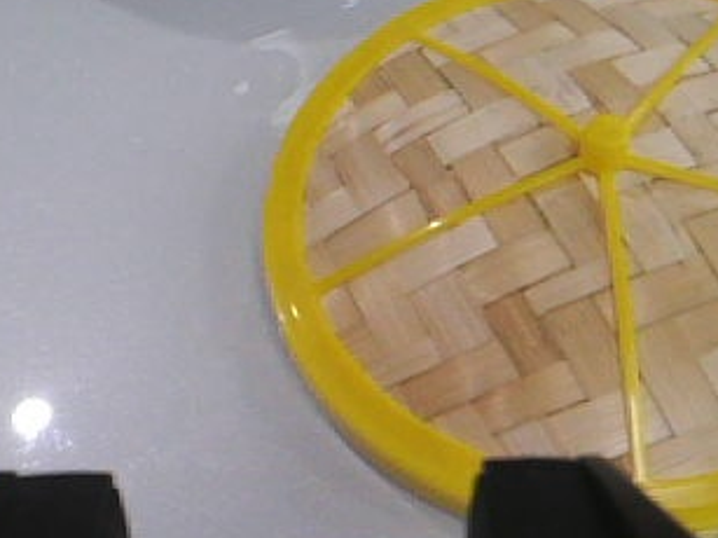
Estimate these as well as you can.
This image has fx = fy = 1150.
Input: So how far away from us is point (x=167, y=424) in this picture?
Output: 14.6 in
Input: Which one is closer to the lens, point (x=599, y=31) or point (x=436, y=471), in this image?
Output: Point (x=436, y=471)
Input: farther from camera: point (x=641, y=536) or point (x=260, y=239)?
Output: Point (x=260, y=239)
